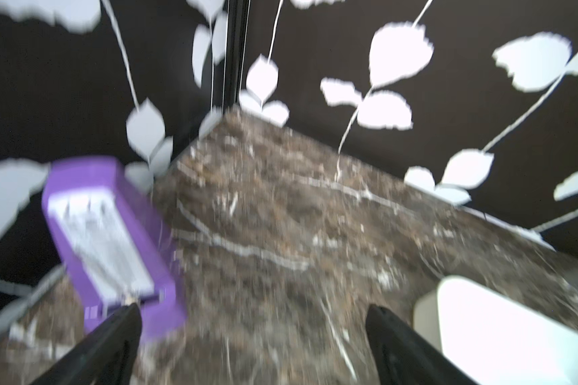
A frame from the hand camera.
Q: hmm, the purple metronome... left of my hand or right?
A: Left
